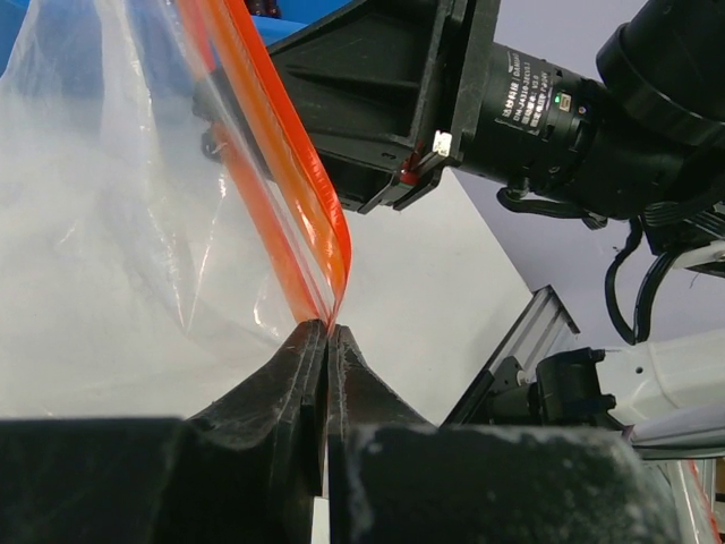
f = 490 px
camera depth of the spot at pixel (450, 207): 28.5 in
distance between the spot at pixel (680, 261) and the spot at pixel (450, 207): 19.2 in
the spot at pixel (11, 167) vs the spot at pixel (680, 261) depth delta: 3.8 in
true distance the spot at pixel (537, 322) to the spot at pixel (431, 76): 24.7 in
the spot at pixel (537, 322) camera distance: 29.2 in
